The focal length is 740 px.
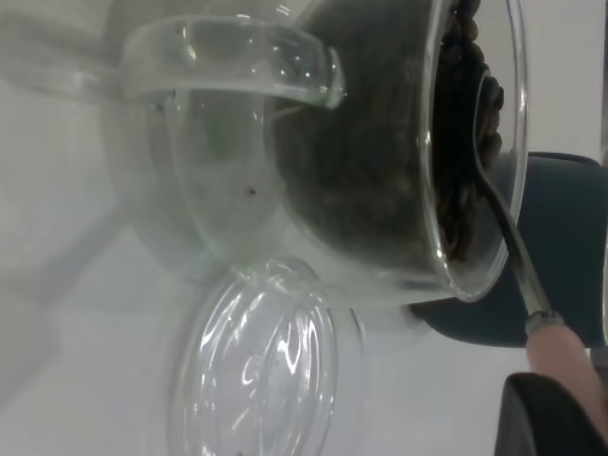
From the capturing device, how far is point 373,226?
17.2 centimetres

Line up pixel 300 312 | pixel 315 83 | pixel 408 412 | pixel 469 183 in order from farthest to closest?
pixel 408 412
pixel 300 312
pixel 469 183
pixel 315 83

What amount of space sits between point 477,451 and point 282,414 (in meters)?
0.269

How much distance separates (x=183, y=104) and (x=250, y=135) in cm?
3.4

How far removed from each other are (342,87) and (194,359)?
0.333ft

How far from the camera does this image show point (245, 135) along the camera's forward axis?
0.236m

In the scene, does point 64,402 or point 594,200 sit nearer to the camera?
point 64,402

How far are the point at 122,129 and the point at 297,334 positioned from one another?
0.112 meters

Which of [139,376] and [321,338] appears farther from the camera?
[321,338]

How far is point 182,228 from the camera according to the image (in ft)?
0.700

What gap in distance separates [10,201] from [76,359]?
0.043 metres

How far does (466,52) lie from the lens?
0.646ft

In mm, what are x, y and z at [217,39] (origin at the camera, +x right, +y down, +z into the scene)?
(-16, -34, 138)

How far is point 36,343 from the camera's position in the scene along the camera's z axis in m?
0.171

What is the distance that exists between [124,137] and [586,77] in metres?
0.654

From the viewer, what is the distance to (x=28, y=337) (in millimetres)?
169

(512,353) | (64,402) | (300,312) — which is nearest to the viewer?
(64,402)

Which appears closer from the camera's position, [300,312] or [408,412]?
[300,312]

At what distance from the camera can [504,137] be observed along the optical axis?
0.226m

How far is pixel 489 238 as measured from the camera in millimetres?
210

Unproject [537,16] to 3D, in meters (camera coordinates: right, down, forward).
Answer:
(0.172, -0.156, 0.562)

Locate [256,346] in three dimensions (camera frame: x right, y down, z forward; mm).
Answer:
(-16, 40, 248)

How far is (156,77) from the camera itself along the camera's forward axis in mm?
146
